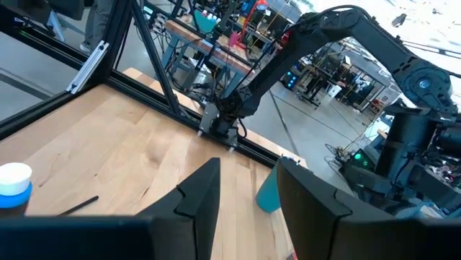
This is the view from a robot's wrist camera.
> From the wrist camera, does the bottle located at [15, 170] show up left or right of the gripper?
left
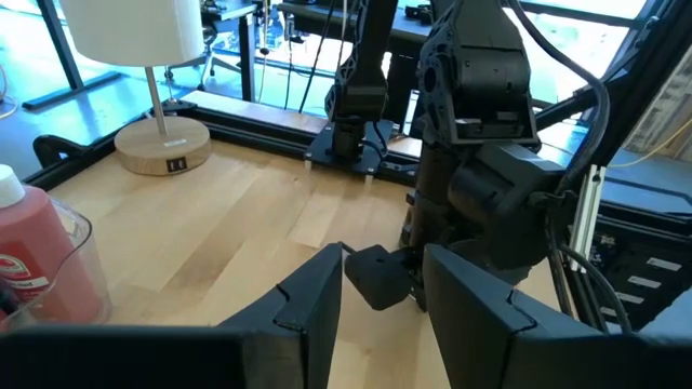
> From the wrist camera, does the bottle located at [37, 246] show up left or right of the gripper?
left
